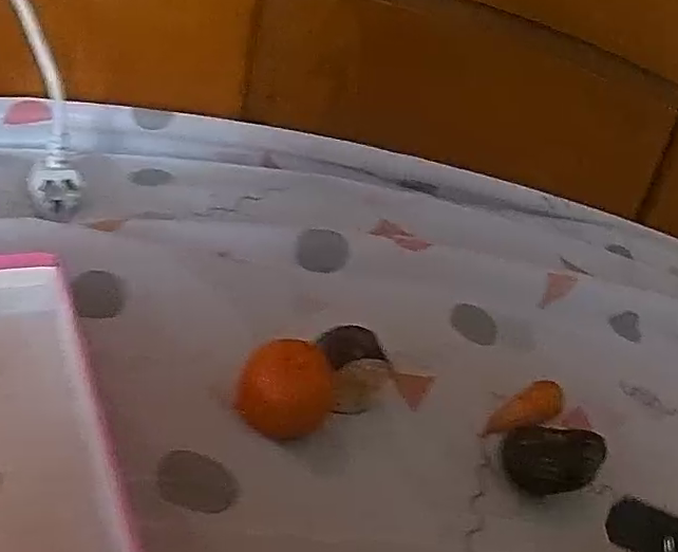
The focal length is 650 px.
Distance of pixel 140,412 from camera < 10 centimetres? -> No.
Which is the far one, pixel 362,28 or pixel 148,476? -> Pixel 362,28.
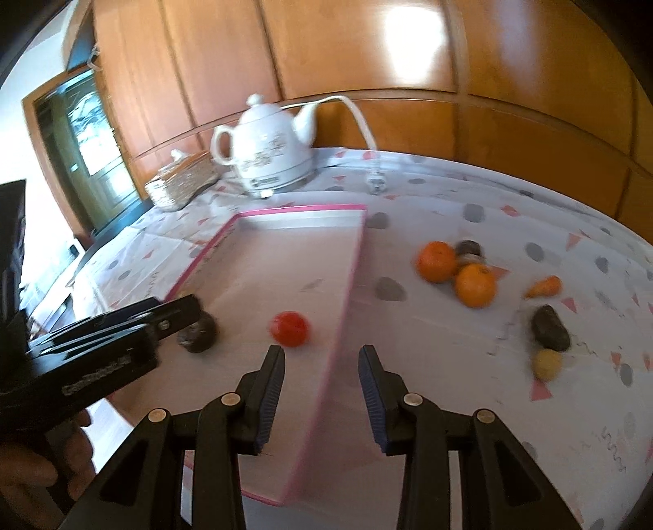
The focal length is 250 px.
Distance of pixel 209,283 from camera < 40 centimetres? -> Yes.
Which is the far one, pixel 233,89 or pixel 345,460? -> Pixel 233,89.
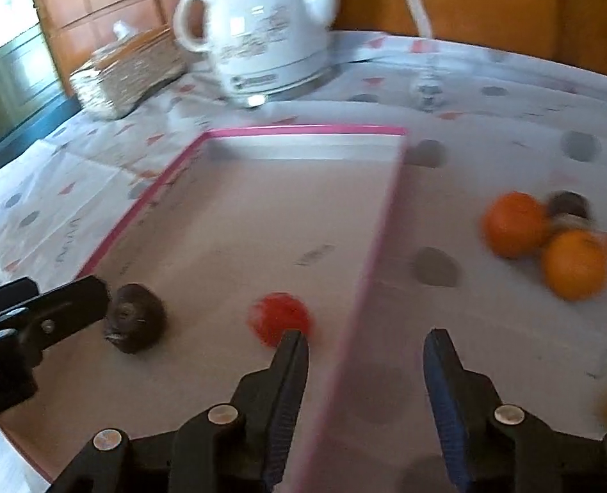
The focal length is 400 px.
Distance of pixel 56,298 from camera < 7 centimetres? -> No.
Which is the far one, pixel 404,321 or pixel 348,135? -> Pixel 348,135.
